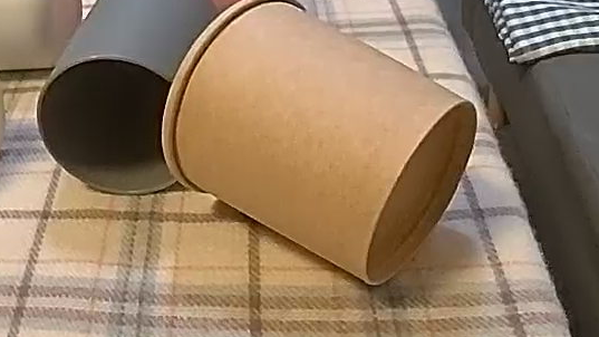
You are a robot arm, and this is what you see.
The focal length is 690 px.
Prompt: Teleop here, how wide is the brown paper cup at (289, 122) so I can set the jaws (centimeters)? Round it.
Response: roughly 7 cm

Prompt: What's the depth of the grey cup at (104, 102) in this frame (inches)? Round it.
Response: roughly 13 in

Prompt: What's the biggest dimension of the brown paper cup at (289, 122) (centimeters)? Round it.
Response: roughly 12 cm

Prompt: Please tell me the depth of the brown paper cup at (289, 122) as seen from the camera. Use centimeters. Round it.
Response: roughly 23 cm

